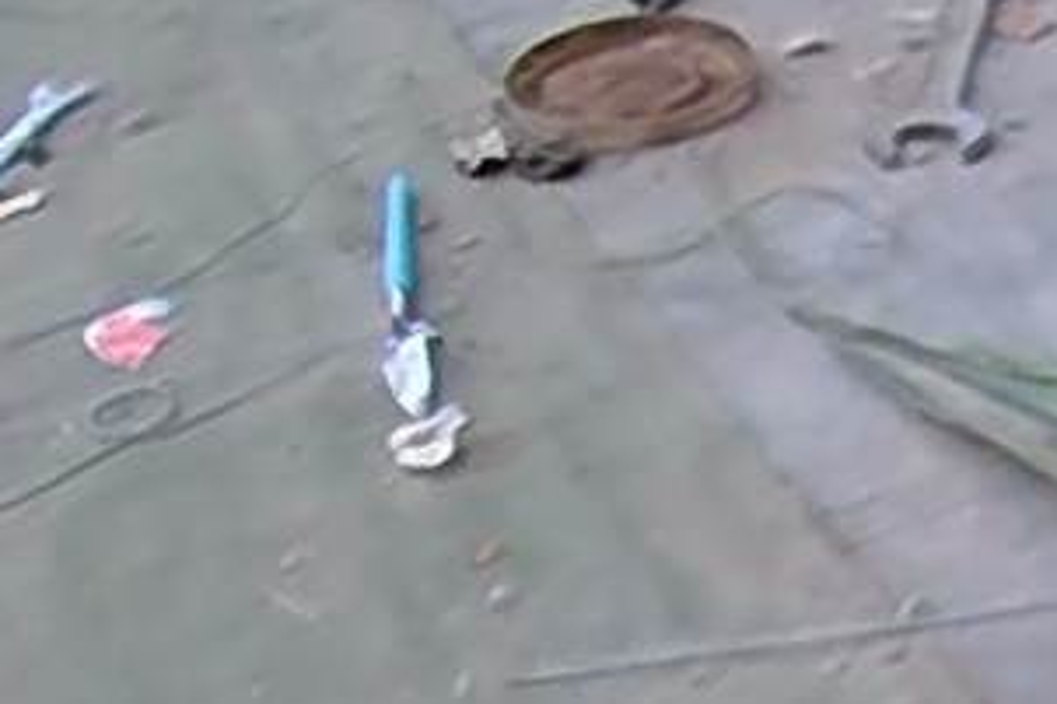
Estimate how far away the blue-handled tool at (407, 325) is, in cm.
92.7
